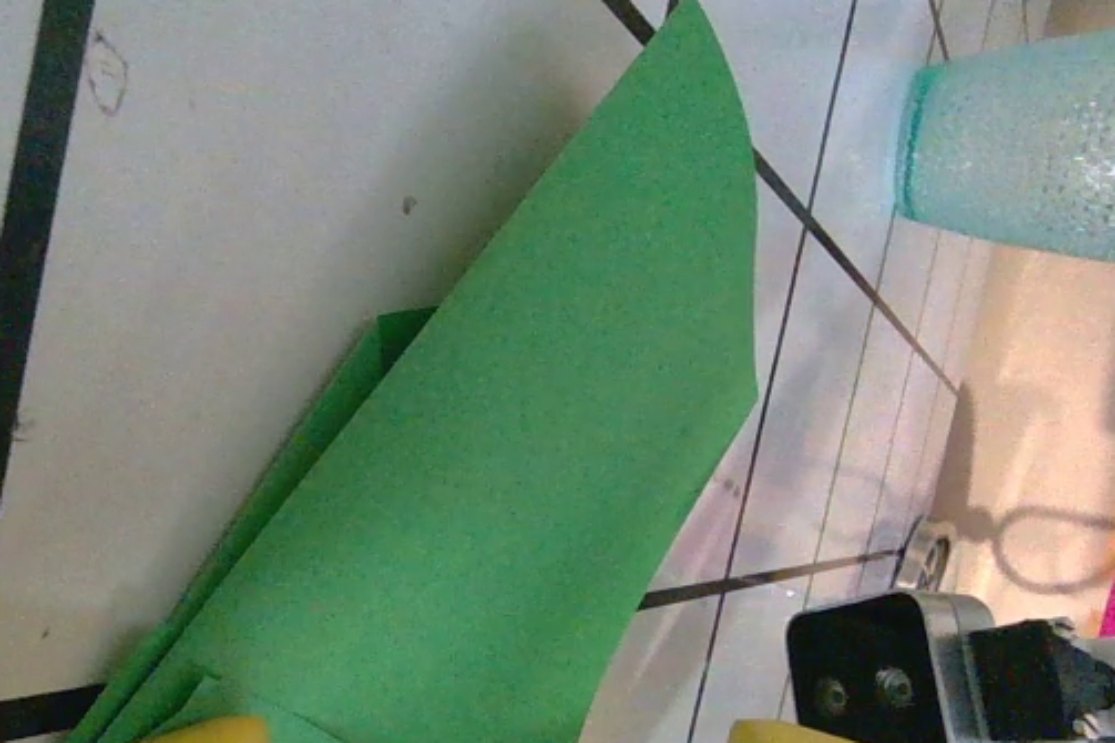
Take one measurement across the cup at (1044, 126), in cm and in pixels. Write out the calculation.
Actual span ≈ 6.6 cm
Edges: (1044, 41), (1044, 251)
Span in the image = 251 - 41 = 210 px
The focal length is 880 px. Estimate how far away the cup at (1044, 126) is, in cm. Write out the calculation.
Depth = focal length · actual span / span in the image = 880 · 6.6 / 210 = 27.7 cm
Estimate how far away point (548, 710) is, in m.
0.15
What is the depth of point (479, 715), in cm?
13.4
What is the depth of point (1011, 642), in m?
0.18
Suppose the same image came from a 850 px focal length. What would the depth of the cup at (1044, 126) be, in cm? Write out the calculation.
Depth = focal length · actual span / span in the image = 850 · 6.6 / 210 = 26.7 cm
